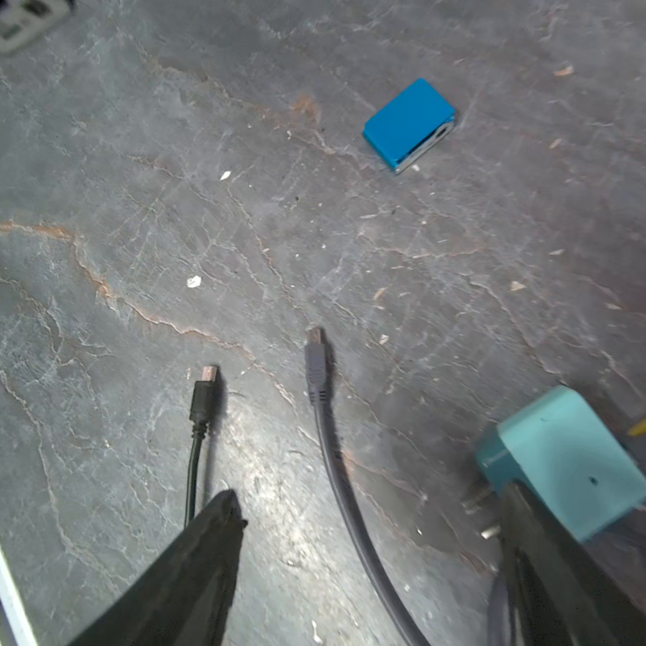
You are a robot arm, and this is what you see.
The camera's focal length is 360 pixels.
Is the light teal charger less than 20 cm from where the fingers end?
yes
